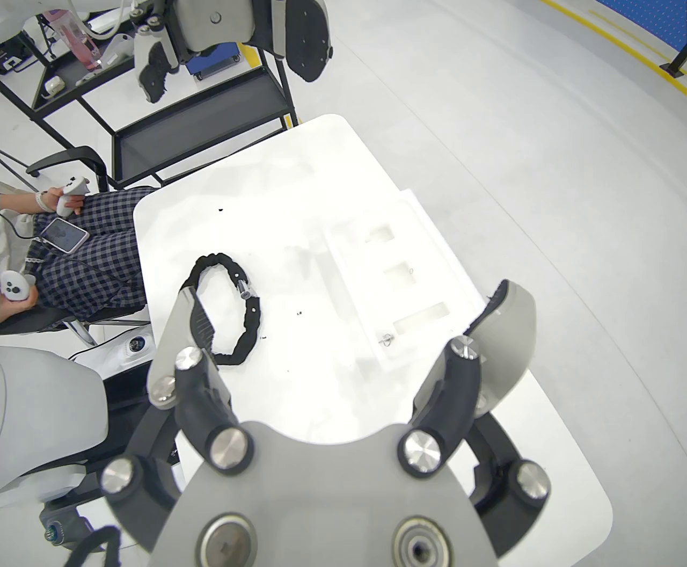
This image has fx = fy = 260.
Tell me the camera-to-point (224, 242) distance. 568 millimetres
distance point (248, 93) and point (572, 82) 2048 millimetres
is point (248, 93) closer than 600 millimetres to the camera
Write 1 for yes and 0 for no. 0
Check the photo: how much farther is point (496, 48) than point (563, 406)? 805 millimetres
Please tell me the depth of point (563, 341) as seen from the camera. 982 millimetres
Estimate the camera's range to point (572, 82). 1514 millimetres
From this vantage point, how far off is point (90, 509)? 610 millimetres
